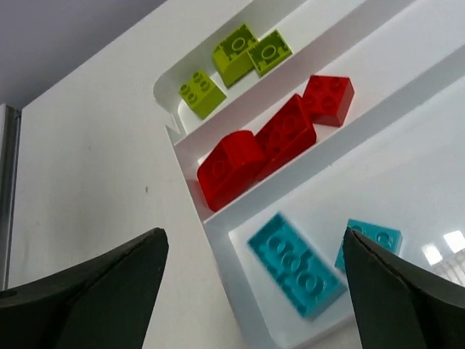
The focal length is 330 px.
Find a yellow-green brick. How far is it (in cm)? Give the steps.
Position in the image: (201, 94)
Edges: (189, 105), (213, 82)
Apparent span = √((213 − 189)² + (105 − 82)²) = 33 px
Actual span ≈ 3.0 cm
Depth = focal length × actual span ÷ apparent span = 330 × 3.0 ÷ 33 = 30.0 cm
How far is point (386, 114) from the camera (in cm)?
22.5
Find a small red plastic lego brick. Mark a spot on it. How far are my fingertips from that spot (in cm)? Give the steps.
Where the fingertips would meet: pixel (254, 238), depth ≈ 14.9 cm
Small red plastic lego brick: pixel (328, 95), depth ≈ 24.4 cm
Forward = object depth − fingertip depth = 24.4 − 14.9 = 9.5 cm
Right of the fingertips ≈ 5.0 cm
Down from the fingertips ≈ -9.4 cm
Distance = √(forward² + right² + down²) = √(9.5² + 5.0² + (-9.4)²) = 14.3 cm
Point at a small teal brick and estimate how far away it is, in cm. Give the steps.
Position in the image: (309, 284)
Edges: (260, 229), (327, 306)
Apparent span = √((327 − 260)² + (306 − 229)²) = 102 px
Actual span ≈ 6.6 cm
Depth = focal length × actual span ÷ apparent span = 330 × 6.6 ÷ 102 = 21.4 cm
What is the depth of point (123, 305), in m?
0.108
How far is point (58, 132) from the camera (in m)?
0.430
